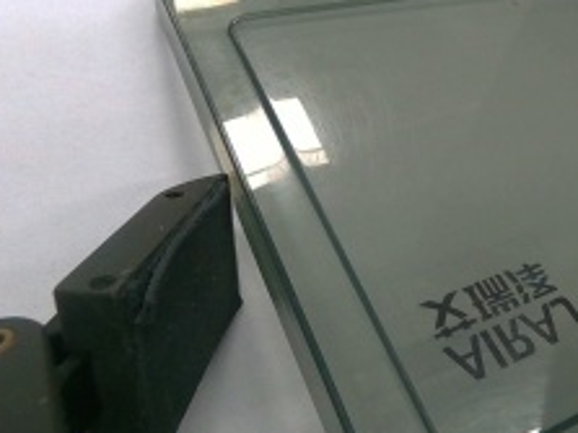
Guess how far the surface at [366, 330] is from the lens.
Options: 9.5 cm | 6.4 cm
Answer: 9.5 cm
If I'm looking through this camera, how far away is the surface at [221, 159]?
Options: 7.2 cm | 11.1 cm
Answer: 11.1 cm
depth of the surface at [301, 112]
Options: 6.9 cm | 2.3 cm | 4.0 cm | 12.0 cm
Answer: 12.0 cm
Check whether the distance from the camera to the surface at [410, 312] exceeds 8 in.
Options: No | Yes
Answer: No
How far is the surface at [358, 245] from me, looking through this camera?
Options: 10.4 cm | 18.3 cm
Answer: 10.4 cm
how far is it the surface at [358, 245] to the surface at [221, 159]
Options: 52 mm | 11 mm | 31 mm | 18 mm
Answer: 31 mm
